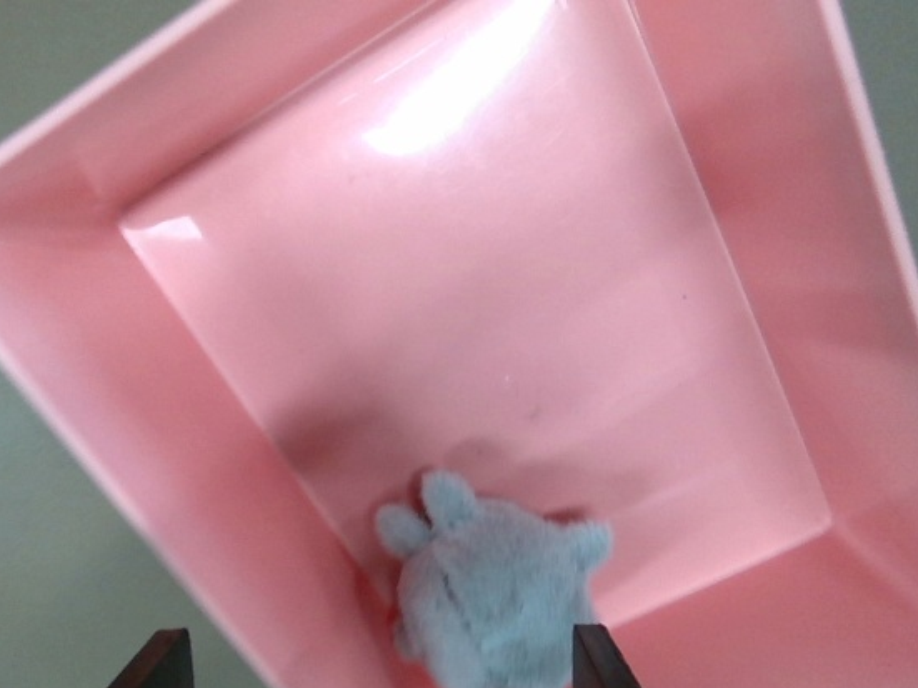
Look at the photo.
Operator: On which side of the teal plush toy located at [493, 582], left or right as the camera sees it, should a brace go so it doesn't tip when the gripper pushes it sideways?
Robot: right
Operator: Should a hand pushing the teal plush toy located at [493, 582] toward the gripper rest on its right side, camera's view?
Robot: yes
